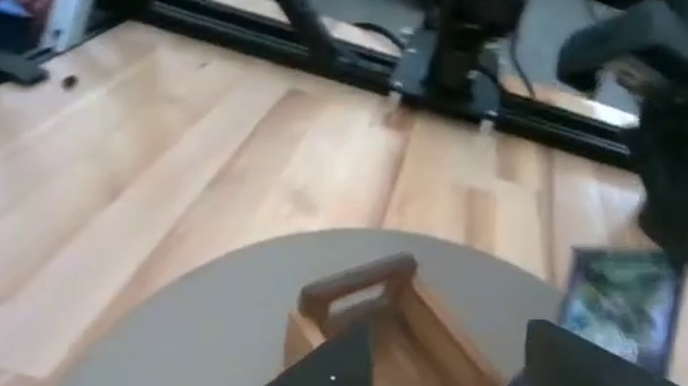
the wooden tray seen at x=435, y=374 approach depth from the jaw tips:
13.9 cm.
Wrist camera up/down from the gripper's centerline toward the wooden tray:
Down.
